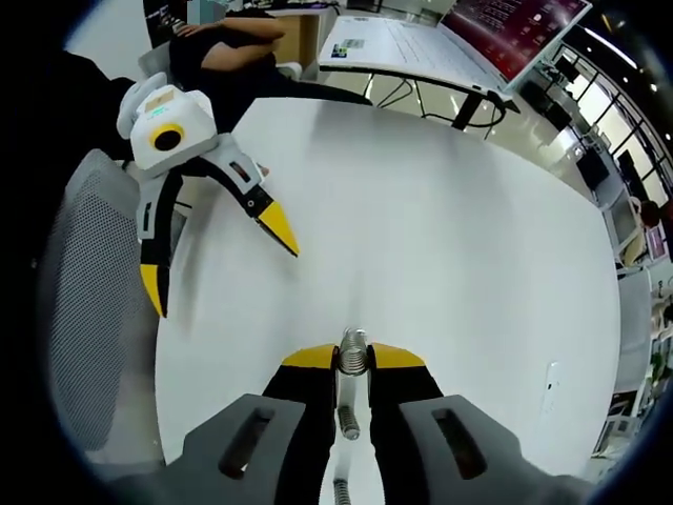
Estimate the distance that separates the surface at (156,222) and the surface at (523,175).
About 614 millimetres apart.
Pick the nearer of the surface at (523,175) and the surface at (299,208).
The surface at (299,208) is the nearer one.
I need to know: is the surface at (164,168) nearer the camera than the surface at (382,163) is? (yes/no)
Yes
